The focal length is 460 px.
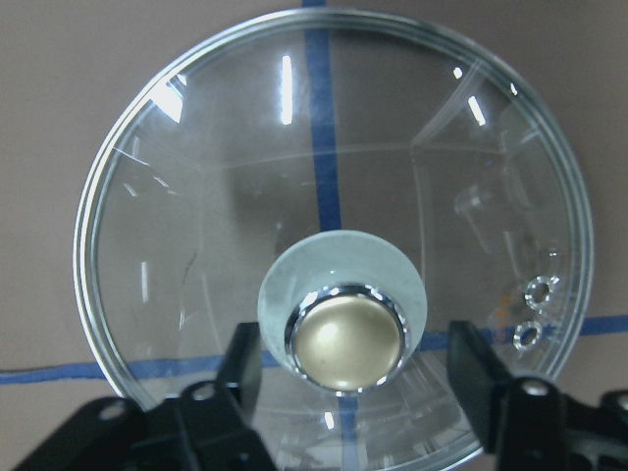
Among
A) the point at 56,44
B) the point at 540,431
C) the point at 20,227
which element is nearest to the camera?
the point at 540,431

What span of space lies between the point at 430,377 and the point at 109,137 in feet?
0.653

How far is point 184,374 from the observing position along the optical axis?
24.1cm

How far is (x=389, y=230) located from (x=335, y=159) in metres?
0.043

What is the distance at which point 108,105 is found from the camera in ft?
0.669

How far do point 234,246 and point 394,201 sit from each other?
8.1cm

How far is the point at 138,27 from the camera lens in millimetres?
195

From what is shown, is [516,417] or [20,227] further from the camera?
[20,227]

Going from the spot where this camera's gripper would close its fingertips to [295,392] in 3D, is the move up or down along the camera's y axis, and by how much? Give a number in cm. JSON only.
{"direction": "down", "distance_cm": 4.7}

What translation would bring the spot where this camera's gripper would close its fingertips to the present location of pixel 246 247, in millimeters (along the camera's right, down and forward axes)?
(-48, -32, 64)

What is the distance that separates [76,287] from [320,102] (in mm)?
145

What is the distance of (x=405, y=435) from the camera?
0.837ft

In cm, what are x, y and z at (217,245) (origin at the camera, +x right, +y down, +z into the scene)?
(-5.1, 0.6, 22.3)

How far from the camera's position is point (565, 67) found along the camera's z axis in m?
0.205

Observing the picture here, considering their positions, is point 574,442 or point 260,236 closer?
point 574,442

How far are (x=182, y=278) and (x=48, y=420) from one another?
11.3 centimetres

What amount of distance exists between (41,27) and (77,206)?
0.078m

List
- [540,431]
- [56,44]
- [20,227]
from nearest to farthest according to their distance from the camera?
[540,431], [56,44], [20,227]

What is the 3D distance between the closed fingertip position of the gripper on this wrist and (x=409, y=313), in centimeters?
2.6

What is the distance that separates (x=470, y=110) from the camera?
0.209m

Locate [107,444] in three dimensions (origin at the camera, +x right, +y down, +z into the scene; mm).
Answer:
(-43, 43, 92)

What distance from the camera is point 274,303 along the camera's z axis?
17.1 centimetres

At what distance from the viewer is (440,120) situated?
210mm

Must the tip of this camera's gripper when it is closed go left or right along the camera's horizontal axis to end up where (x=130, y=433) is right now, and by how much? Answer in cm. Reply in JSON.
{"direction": "left", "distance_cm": 5.3}

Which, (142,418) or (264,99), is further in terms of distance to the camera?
(264,99)

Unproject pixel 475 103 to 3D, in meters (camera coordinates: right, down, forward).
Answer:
(0.069, -0.059, 0.208)

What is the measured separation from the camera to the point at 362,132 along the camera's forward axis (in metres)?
0.210
